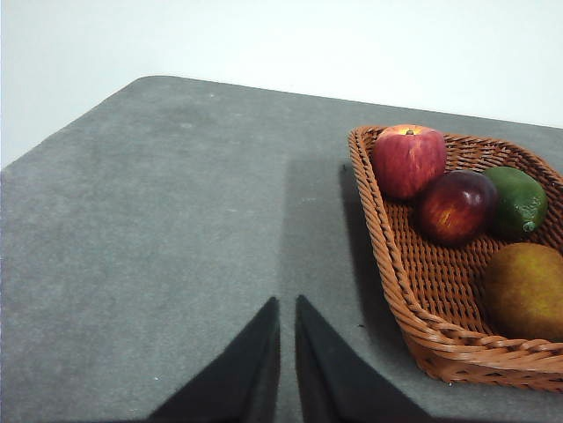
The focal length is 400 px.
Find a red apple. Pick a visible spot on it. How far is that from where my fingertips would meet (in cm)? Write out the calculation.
Where the fingertips would meet: pixel (291, 307), depth ~ 12.3 cm
Red apple: pixel (409, 152), depth ~ 36.0 cm
Forward = object depth - fingertip depth = 36.0 - 12.3 = 23.7 cm
Right of the fingertips ~ 10.8 cm
Down from the fingertips ~ -8.3 cm
Straight-line distance = sqrt(forward**2 + right**2 + down**2) = sqrt(23.7**2 + 10.8**2 + (-8.3)**2) = 27.3 cm
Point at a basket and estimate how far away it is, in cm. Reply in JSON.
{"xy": [433, 282], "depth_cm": 30.3}
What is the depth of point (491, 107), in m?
0.712
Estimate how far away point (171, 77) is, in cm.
70.2
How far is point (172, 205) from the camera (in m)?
0.367
